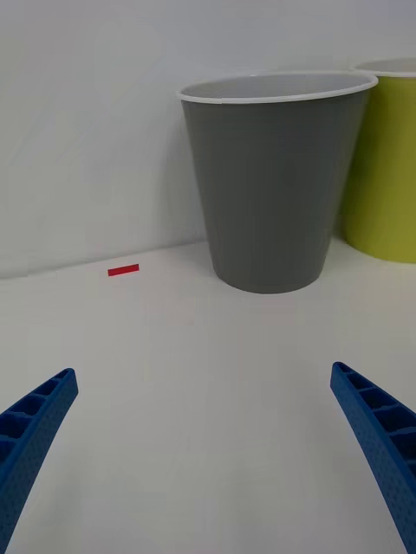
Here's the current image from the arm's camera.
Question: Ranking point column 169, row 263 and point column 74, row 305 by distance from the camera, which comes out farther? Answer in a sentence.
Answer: I think point column 169, row 263.

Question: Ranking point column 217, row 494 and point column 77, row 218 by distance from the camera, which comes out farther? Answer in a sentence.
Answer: I think point column 77, row 218.

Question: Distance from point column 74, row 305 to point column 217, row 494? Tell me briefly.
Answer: roughly 30.2 cm

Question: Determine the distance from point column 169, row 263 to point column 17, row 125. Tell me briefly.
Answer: approx 26.6 cm

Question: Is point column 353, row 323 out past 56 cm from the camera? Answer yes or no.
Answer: No.

